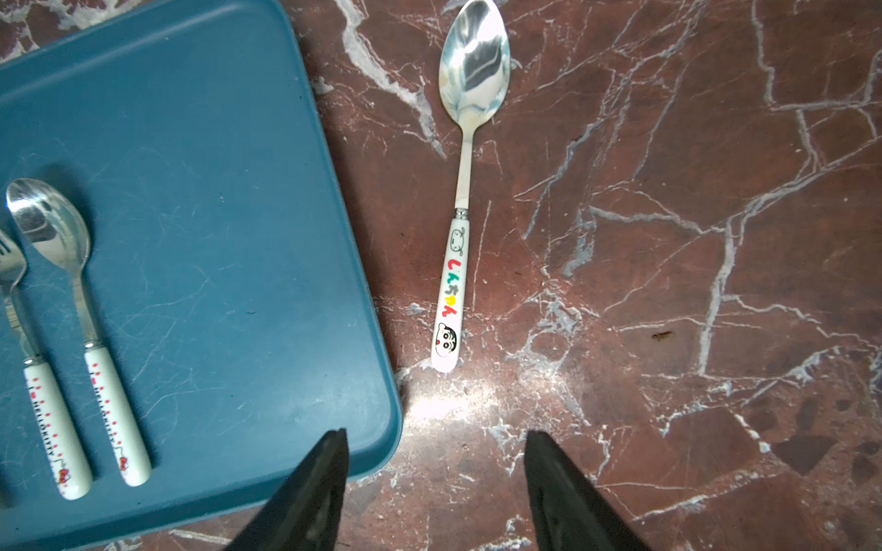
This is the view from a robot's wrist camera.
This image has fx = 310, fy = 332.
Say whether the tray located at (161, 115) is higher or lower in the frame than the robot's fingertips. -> higher
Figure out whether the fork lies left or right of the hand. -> left
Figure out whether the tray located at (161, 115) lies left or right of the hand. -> left
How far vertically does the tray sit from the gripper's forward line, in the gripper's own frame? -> 8.3 cm up
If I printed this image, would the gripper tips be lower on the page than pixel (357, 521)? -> no
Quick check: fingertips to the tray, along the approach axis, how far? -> ~13.5 cm
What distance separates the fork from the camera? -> ~19.0 cm
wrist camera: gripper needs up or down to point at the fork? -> down
